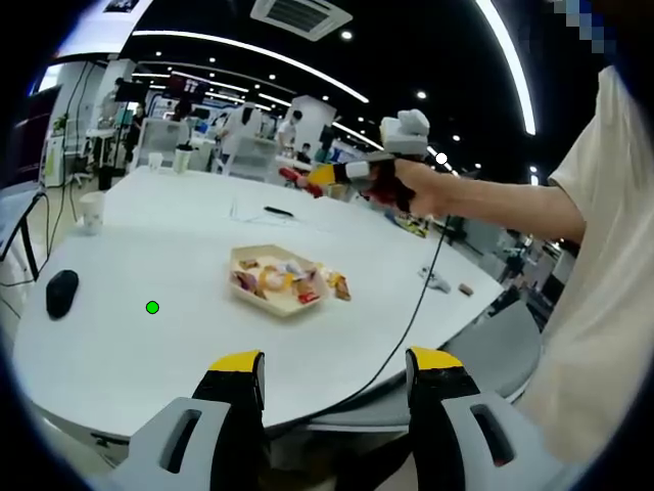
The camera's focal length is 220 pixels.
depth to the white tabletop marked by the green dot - 0.24 meters.
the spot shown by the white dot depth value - 4.71 meters.
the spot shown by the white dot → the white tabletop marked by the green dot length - 5.96 meters.
